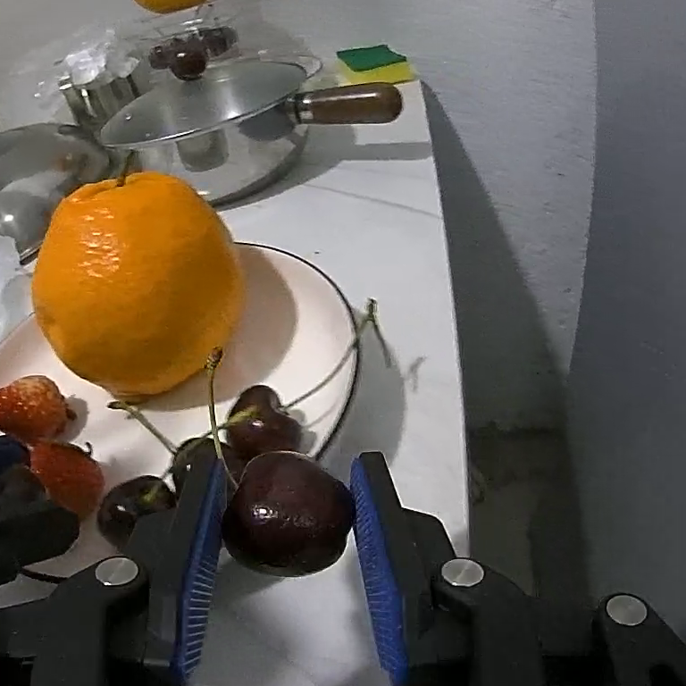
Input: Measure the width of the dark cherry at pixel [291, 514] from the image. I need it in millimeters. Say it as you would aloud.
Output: twenty-six millimetres
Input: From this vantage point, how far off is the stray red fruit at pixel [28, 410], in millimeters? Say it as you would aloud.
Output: two hundred fifteen millimetres
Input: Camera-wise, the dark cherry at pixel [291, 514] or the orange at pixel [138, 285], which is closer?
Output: the dark cherry
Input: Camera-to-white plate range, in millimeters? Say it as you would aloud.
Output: two hundred fifty millimetres
